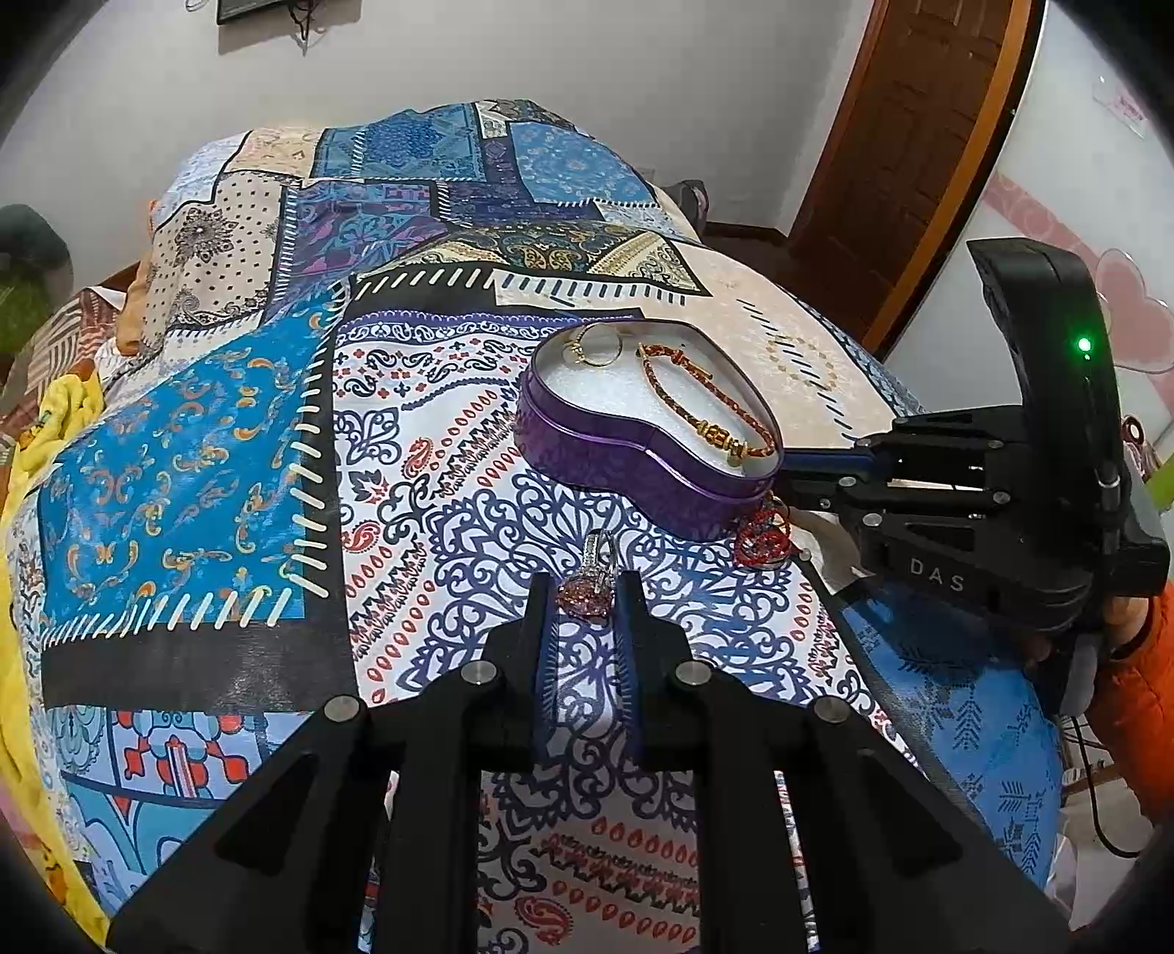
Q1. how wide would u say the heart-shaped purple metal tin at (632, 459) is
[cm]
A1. I'd estimate 9.9 centimeters.

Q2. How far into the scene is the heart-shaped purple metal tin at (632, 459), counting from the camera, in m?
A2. It's 0.153 meters away.

